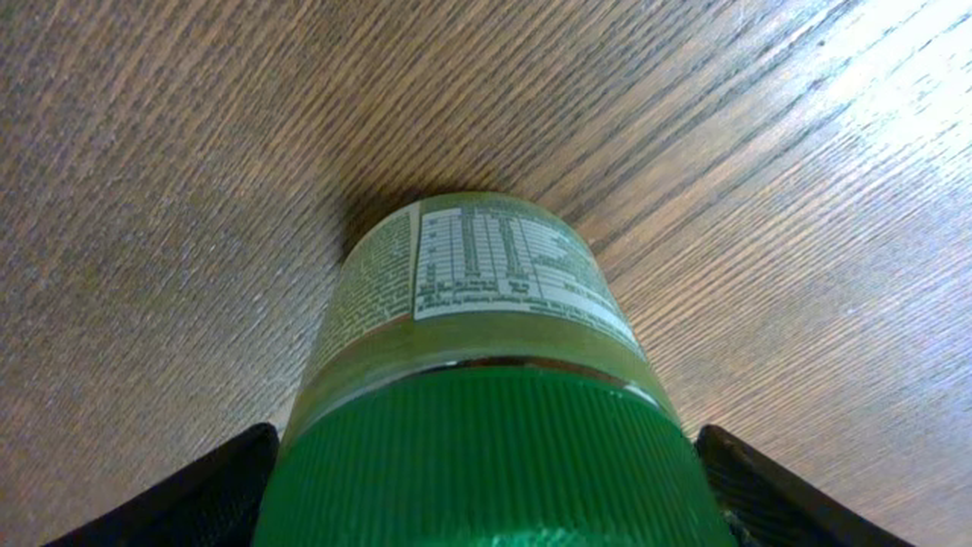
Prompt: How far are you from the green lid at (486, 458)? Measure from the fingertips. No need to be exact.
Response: 4 cm

